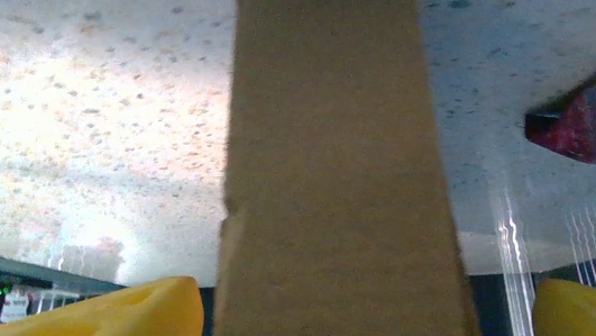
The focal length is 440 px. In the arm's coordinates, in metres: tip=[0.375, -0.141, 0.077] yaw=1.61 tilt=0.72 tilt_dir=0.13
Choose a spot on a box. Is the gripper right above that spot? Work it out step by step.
Box: at (338, 210)
Where the gripper would land: (346, 38)
Error right in the image ≈ -0.003 m
Error up in the image ≈ 0.021 m, ignoring height (the point only appears below the landing spot because of the viewpoint)
Image right, in the arm's axes = (cos(yaw), sin(yaw)) = (cos(1.61), sin(1.61)) = (-0.039, 0.999)
Image up, in the arm's axes = (-sin(yaw), cos(yaw)) = (-0.999, -0.039)
Move = error right * image right + error up * image up = -0.003 * (-0.039, 0.999) + 0.021 * (-0.999, -0.039) = (-0.021, -0.004) m
New position = tip + move = (0.375, -0.141) + (-0.021, -0.004) = (0.354, -0.145) m
Distance to move = sqrt((-0.021)^2 + (-0.004)^2) = 0.021 m
Lined up (within 0.02 m)? 0.021 >= 0.02, so no
